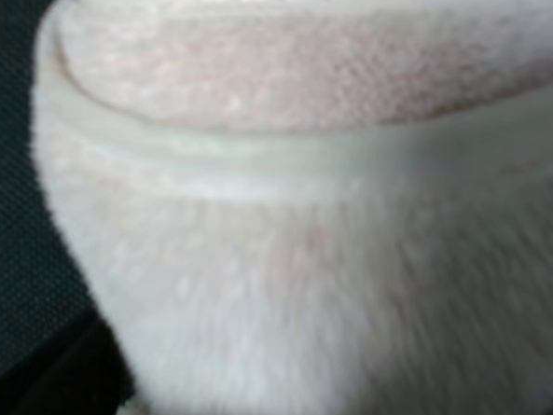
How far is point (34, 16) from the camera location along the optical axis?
13.5 centimetres

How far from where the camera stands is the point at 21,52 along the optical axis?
137 millimetres

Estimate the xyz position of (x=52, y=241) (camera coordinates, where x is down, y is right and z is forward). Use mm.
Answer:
(9, -59, 151)

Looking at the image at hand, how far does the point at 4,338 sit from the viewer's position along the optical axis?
160mm

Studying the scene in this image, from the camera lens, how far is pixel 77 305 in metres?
0.157

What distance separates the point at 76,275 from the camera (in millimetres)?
155

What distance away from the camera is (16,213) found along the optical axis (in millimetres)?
148

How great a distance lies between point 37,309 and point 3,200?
1.25 inches

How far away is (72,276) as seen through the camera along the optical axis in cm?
15.5

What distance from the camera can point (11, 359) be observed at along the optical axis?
0.161 m

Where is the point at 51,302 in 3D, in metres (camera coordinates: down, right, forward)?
(0.026, -0.062, 0.157)

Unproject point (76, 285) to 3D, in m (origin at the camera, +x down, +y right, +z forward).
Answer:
(0.021, -0.055, 0.155)

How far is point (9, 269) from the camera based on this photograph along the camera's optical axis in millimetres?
153
